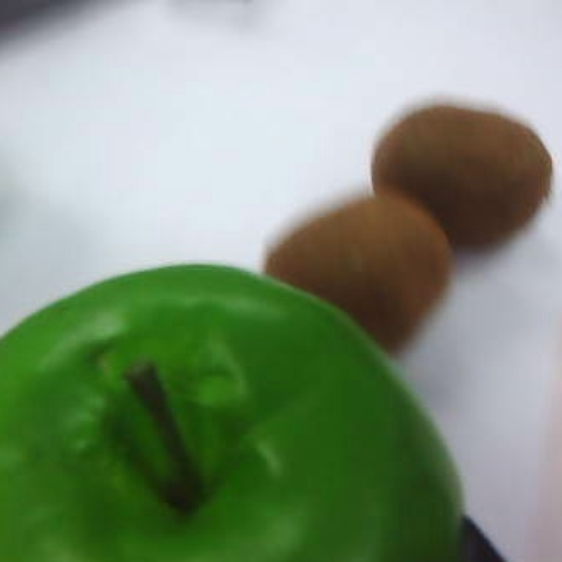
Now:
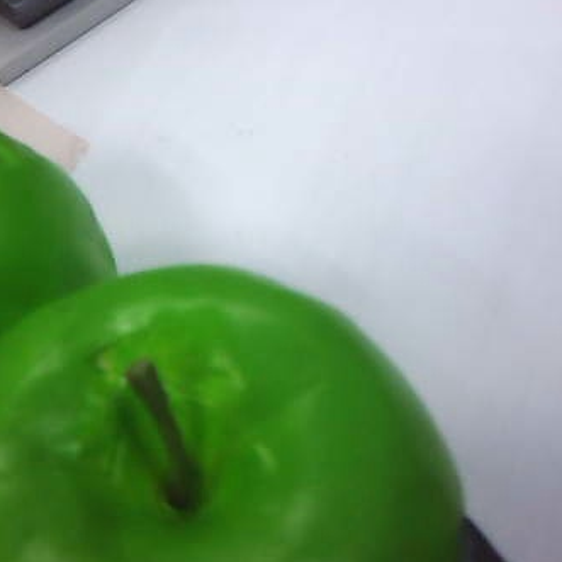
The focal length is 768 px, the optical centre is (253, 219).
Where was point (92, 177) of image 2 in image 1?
out of view
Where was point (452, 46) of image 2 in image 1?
[183, 106]
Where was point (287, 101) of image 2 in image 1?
[83, 124]
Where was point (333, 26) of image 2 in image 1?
[120, 86]
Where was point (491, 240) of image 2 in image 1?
[174, 203]
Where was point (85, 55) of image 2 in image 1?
out of view
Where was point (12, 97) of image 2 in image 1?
out of view
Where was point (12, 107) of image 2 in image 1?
out of view
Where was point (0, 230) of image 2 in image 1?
out of view
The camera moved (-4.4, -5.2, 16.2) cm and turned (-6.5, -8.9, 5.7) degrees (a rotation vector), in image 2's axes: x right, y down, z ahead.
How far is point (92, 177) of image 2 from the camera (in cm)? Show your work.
Match in image 1: out of view, so can't triangulate
Depth by eye ≈ 24.2 cm
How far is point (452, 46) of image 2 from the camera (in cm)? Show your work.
Match in image 1: (183, 106)
Lens distortion: small
Corrected for the turn = (183, 106) rotated by (6.5, 8.9, -5.7) degrees = (287, 17)
Disparity in x = 287 - 452 = -165 px
Pixels from centre = 287 - 253 = 34 px
Depth = (focal length × move right - pixels from centre × move ahead) / disparity = (768 × (-4.4) - 34 × 16.2) / (-165) = (-3379.2 - 550.8) / (-165) = -3930 / (-165) = 23.8 cm
